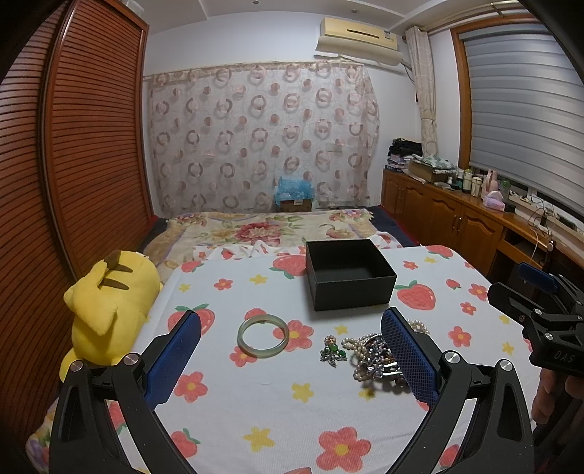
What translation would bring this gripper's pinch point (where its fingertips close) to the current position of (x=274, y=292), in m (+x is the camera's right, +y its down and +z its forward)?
(-0.029, 0.041, 0.245)

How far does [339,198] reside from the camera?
2.248 meters

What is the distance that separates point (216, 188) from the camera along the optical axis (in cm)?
206.8

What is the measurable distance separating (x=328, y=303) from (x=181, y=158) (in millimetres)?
2137

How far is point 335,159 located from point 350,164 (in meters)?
0.166

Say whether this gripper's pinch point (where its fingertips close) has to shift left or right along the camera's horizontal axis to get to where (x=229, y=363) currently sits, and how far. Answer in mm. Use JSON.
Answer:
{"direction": "left", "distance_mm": 78}

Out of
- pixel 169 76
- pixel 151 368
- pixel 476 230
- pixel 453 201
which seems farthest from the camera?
pixel 169 76

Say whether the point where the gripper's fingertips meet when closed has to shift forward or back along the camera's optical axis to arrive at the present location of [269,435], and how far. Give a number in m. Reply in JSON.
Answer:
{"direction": "forward", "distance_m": 0.036}

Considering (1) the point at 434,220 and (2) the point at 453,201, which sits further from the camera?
(1) the point at 434,220

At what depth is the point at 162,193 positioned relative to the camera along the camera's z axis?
199.4cm

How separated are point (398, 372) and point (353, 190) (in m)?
2.199

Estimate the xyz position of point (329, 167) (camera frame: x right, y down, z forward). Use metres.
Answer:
(0.380, -0.801, 2.122)

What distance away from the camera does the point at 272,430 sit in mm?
172

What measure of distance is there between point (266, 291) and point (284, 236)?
0.865 metres

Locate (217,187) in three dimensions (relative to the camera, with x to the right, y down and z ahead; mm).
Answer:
(-725, -590, 2065)

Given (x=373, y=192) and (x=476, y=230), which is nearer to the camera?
(x=476, y=230)

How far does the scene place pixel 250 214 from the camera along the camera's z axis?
4.972 feet

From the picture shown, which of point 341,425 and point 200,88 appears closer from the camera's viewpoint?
point 341,425

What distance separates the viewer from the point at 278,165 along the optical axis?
2075 mm

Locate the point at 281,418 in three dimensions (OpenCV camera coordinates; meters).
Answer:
(-0.011, 0.179, 0.185)

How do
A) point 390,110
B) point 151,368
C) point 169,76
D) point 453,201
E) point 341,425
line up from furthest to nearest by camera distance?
point 390,110
point 169,76
point 453,201
point 341,425
point 151,368

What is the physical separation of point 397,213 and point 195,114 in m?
2.201

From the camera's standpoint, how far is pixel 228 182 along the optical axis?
206.1 centimetres

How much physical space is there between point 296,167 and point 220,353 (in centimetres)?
207.4

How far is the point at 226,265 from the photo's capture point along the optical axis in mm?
453

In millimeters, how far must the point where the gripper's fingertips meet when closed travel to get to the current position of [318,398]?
155

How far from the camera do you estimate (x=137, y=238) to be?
1.006m
